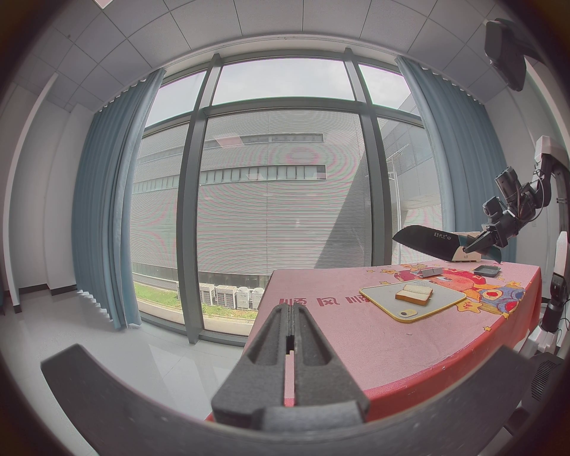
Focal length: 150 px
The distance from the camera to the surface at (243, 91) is 45.4 inches.
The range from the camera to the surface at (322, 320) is 10.4 inches.
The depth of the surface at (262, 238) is 44.4 inches.
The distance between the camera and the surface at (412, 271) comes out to 20.7 inches.
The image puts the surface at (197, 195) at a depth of 45.3 inches.
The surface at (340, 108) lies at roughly 43.0 inches from the camera.
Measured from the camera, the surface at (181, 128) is 44.7 inches away.
